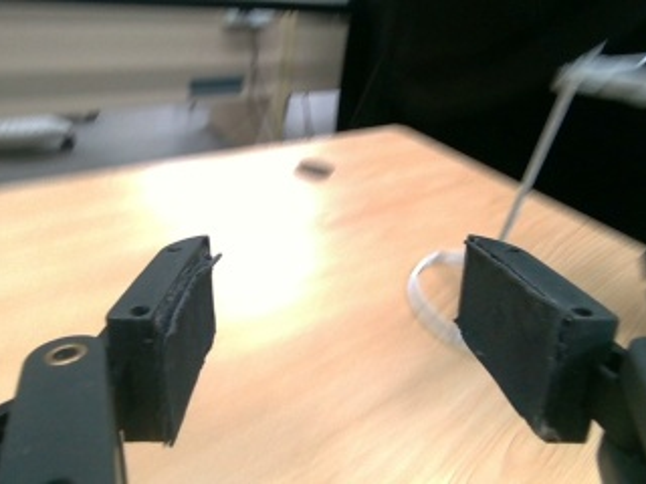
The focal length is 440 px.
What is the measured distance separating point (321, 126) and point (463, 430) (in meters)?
1.68

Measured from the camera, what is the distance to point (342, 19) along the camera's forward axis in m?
1.50

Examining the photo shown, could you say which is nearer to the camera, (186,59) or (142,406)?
(142,406)

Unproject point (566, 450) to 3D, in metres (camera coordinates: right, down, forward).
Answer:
(0.153, 0.132, 0.286)

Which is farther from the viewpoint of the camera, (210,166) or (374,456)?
(210,166)

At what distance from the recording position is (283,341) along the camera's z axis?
12.50 inches

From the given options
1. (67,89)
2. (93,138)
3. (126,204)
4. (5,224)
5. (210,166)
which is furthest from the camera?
(93,138)

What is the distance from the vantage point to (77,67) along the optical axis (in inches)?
48.11

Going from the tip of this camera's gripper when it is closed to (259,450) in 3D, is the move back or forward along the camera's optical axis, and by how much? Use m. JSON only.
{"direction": "forward", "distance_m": 0.134}

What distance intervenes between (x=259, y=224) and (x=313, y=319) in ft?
0.46

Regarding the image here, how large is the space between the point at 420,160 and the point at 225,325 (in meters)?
0.44

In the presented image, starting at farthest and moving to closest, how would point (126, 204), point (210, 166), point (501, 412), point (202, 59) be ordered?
1. point (202, 59)
2. point (210, 166)
3. point (126, 204)
4. point (501, 412)

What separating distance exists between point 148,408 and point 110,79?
1.47 metres

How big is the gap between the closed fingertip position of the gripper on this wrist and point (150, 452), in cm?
18.9

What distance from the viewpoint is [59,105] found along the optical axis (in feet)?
4.08

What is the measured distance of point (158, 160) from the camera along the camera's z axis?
1.74 meters

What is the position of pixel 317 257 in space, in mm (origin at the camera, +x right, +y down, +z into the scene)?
(-6, 14, 412)

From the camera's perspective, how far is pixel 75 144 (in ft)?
5.74

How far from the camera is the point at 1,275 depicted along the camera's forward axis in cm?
32.0

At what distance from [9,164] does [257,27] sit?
104.6cm

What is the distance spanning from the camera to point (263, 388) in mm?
282

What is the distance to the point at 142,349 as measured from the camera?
0.219 ft

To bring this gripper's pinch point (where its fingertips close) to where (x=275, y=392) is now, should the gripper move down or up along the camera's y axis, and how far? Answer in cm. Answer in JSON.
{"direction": "down", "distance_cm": 9.1}

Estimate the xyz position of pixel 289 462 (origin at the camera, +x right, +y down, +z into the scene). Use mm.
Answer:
(-19, 124, 244)

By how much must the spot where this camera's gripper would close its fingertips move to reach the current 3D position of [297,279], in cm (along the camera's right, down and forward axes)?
(-2.4, 2.6, 26.7)

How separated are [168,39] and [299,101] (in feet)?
1.86

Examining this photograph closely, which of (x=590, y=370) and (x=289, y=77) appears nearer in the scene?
(x=590, y=370)
